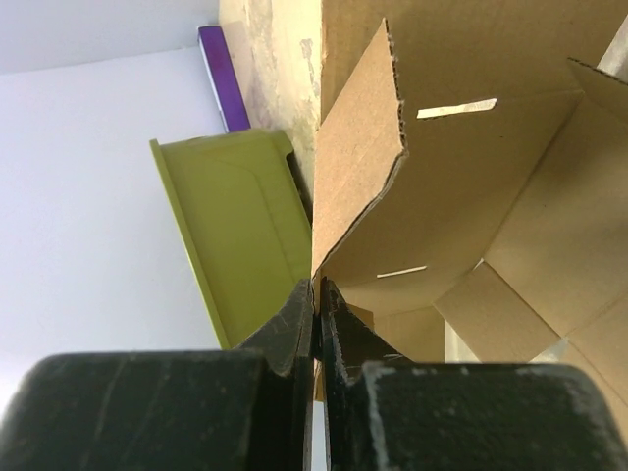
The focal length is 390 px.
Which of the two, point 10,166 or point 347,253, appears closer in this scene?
point 347,253

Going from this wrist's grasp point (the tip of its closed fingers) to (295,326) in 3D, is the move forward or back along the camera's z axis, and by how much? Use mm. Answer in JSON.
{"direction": "back", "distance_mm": 53}

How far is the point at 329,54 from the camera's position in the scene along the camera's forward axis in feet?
0.370

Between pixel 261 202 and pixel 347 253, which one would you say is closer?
pixel 347 253

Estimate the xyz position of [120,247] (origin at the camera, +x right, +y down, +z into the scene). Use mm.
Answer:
(-349, 11, 665)

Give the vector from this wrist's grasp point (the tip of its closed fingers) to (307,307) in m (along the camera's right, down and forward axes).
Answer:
(-0.003, 0.001, -0.037)

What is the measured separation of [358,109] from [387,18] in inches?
1.12

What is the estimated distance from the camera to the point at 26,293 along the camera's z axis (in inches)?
24.50

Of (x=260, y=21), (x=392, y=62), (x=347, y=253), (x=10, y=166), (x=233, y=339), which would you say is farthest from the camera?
(x=10, y=166)

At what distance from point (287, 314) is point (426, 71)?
0.286 feet

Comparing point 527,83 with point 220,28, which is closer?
point 527,83

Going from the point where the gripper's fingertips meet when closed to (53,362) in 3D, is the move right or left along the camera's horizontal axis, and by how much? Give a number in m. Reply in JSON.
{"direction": "left", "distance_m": 0.023}

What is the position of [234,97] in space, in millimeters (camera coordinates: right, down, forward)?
(-156, -255, 681)

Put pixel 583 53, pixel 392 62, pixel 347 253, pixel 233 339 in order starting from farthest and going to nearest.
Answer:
pixel 233 339, pixel 347 253, pixel 583 53, pixel 392 62

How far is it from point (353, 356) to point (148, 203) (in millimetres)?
688

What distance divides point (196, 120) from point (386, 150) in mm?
707

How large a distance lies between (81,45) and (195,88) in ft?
0.611

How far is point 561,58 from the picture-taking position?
13.1cm

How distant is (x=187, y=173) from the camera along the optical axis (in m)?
0.448

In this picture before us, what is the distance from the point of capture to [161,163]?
0.440 meters

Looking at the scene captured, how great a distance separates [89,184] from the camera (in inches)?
25.95

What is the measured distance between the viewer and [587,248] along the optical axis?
165mm

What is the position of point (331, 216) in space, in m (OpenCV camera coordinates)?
(0.003, -0.007, 0.110)

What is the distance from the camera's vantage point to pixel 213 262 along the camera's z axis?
0.439 meters

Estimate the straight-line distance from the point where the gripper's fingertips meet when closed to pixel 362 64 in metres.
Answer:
0.080

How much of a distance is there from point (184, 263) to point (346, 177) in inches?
25.27

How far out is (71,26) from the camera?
22.70 inches
